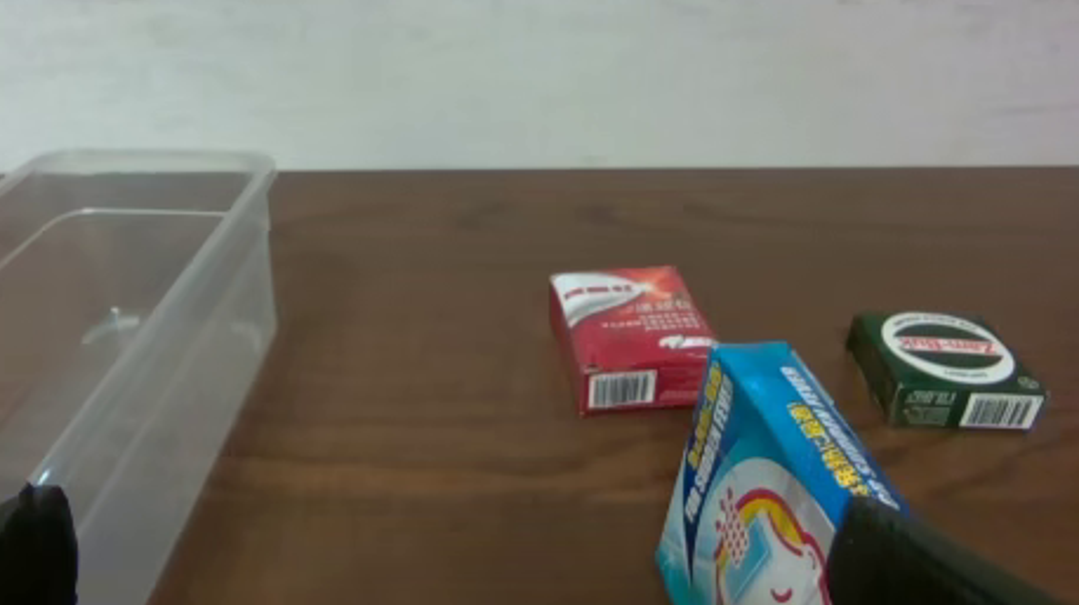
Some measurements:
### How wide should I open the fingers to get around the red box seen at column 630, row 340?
0.071 m

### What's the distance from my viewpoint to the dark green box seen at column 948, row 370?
0.343 m

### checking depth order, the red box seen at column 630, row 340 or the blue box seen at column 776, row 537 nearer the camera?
The blue box

